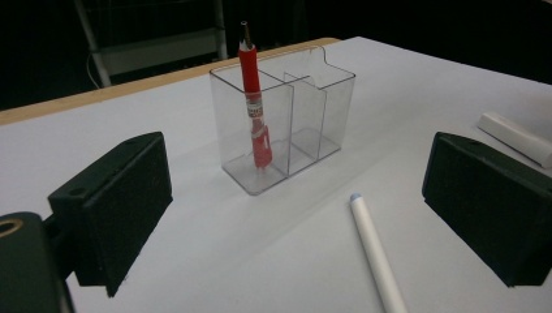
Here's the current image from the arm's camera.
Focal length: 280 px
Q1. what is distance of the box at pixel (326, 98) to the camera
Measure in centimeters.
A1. 26 centimeters

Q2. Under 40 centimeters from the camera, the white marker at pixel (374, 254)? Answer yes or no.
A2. Yes

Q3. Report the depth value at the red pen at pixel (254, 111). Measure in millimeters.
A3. 214 millimeters

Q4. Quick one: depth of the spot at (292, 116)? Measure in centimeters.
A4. 24 centimeters

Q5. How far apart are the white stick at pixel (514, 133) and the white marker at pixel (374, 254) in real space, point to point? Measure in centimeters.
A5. 25 centimeters

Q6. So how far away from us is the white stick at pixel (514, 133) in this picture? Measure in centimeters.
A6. 32 centimeters

